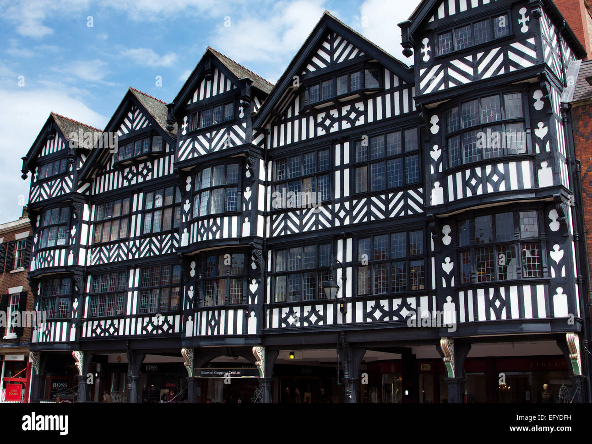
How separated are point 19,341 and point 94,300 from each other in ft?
19.0

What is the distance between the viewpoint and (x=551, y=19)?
1478 centimetres

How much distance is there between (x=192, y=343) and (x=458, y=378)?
8.37 m

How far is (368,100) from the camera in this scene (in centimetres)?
1694

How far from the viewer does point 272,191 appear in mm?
18313

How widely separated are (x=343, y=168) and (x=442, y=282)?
4564mm

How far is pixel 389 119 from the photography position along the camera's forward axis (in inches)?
642

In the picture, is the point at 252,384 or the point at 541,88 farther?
the point at 252,384

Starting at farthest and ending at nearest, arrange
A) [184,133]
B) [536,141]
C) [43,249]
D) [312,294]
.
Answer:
[43,249] > [184,133] > [312,294] > [536,141]

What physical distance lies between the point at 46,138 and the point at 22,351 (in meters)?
9.35

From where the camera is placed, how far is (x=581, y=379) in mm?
12508

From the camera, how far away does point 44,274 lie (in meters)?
23.8

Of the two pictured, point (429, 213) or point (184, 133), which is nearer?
point (429, 213)

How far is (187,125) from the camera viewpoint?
20.2 m

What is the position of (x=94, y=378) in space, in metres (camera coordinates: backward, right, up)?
(-24.46, -8.42, -6.55)

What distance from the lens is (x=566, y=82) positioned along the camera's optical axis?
15.2 metres

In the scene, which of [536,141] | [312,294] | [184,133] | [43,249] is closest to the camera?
[536,141]

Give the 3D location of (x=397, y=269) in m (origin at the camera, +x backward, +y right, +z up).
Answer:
(-15.48, 2.68, -1.27)

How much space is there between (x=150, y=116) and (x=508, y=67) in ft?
44.0

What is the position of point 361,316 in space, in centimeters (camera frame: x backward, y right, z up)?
(-1570, 177, -255)

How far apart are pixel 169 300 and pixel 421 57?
38.2 feet

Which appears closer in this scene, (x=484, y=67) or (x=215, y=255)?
(x=484, y=67)

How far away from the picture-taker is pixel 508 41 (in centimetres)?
1407
